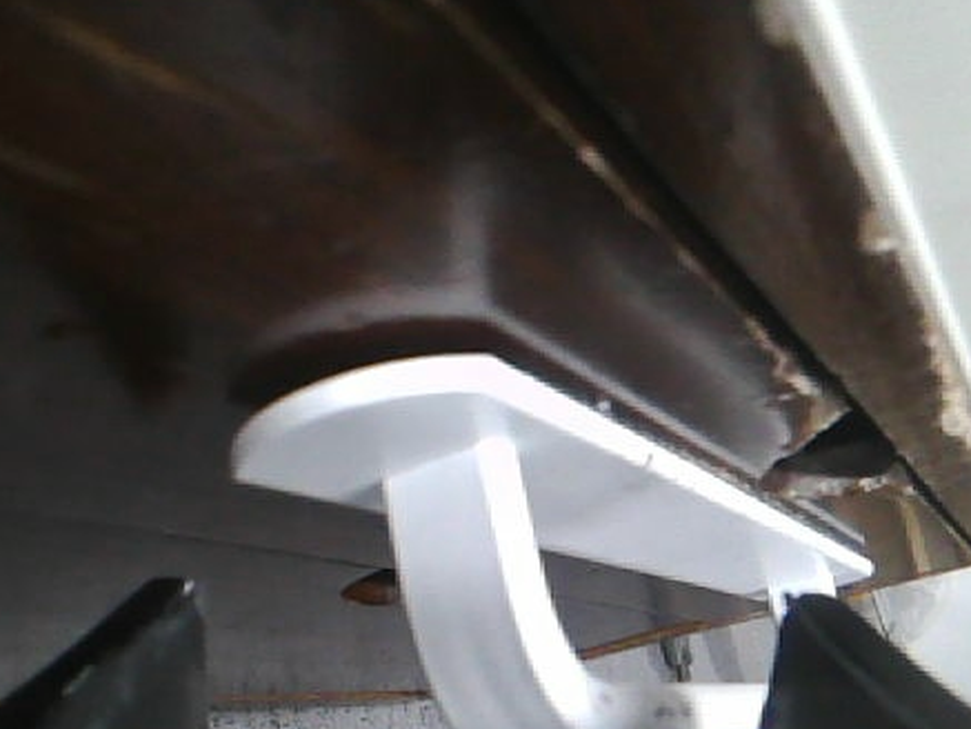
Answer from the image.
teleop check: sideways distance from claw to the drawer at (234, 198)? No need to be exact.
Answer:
left: 2 centimetres
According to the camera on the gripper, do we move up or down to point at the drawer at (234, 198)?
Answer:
up
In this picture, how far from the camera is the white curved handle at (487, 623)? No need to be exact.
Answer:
~11 centimetres
